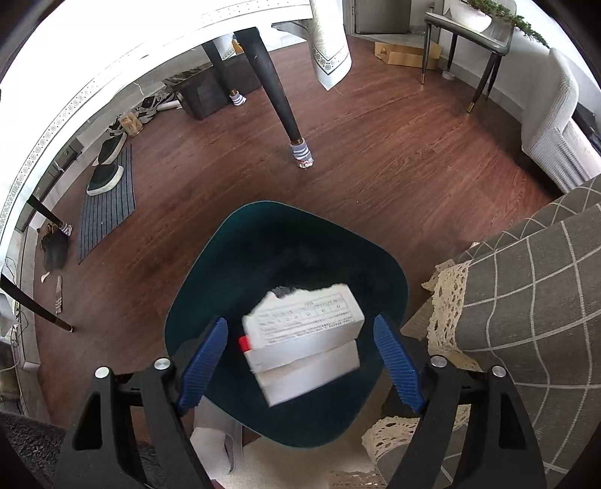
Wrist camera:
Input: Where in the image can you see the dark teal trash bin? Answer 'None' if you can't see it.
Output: [232, 263]
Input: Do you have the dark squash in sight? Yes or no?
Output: no
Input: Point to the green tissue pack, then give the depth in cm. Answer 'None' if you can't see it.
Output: None
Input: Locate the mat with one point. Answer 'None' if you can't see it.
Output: [109, 212]
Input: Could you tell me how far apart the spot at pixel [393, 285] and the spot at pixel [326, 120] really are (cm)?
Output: 70.5 centimeters
